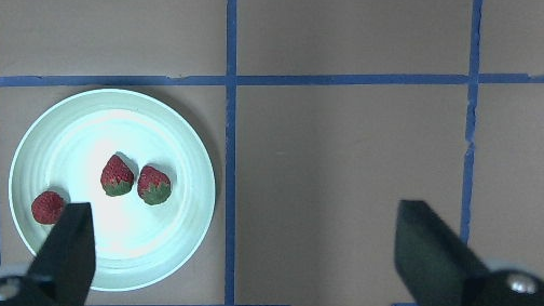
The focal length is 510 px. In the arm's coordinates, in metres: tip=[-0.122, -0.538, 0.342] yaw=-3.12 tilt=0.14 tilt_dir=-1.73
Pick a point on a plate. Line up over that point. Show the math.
Plate: at (145, 242)
Spot straight below the gripper: (218, 109)
Offset right in the picture ≈ -0.076 m
Offset up in the picture ≈ -0.133 m
Picture right, in the arm's axes = (cos(yaw), sin(yaw)) = (cos(-3.12), sin(-3.12)) = (-1.000, -0.022)
Picture up, in the arm's axes = (-sin(yaw), cos(yaw)) = (0.022, -1.000)
Move = offset right × picture right + offset up × picture up = -0.076 × (-1.000, -0.022) + (-0.133) × (0.022, -1.000) = (0.073, 0.135) m
Target = tip + move = (-0.122, -0.538) + (0.073, 0.135) = (-0.049, -0.403) m
Distance to move = √(0.073² + 0.135²) = 0.153 m
Lined up before the move (within 0.02 m)? 0.153 ≥ 0.02, so no
